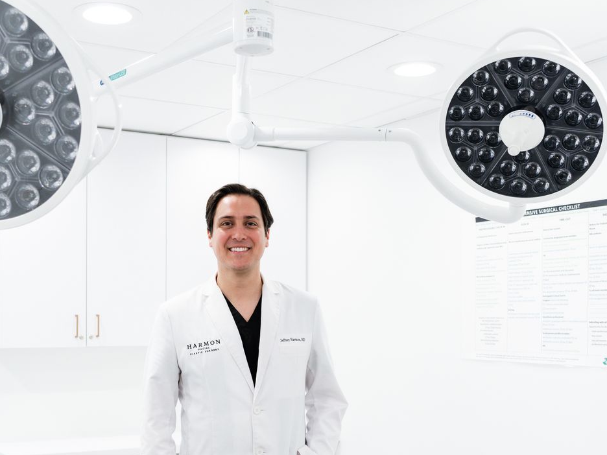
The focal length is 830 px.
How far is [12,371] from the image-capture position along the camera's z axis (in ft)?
12.9

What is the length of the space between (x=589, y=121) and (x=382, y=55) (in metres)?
1.31

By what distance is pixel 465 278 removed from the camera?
11.7 feet

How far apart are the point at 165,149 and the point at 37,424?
58.6 inches

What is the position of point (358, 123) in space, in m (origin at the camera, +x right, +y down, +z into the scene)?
(0.26, -0.49, 3.95)

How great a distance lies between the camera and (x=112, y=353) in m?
4.21

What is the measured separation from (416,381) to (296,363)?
1.64 meters

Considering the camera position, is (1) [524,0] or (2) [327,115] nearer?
(1) [524,0]

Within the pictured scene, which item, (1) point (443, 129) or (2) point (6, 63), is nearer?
(2) point (6, 63)

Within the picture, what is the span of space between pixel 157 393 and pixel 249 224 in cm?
51

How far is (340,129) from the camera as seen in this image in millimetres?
1783

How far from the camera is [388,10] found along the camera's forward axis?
250cm

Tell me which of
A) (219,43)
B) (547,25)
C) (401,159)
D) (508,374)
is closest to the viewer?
(219,43)

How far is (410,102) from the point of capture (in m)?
3.58

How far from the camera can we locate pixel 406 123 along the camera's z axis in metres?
3.90

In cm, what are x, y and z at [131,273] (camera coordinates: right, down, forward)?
(-83, 22, 397)

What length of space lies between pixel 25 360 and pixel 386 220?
1.87 metres

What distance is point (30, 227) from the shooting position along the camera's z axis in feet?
12.3

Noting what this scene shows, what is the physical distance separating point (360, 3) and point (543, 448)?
180 centimetres

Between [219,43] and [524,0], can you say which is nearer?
[219,43]

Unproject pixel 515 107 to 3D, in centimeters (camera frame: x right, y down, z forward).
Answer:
(43, -24, 173)

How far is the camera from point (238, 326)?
7.41 ft

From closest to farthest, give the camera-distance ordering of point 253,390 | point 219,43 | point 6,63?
point 6,63 → point 219,43 → point 253,390
